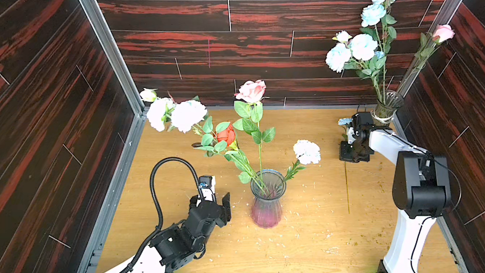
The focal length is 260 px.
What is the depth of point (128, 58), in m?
1.051
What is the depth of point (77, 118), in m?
0.835
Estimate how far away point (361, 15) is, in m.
0.855
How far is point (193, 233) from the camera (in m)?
0.593
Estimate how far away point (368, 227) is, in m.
0.877
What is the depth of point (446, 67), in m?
0.916
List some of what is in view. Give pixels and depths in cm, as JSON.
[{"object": "pink rose in clear vase", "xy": [441, 33], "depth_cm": 86.4}]
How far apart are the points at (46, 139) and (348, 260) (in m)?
0.932
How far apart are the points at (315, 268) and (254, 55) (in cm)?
77.0
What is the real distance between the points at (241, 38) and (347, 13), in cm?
37.3
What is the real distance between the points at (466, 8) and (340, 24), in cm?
38.0
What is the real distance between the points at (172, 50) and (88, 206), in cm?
62.5
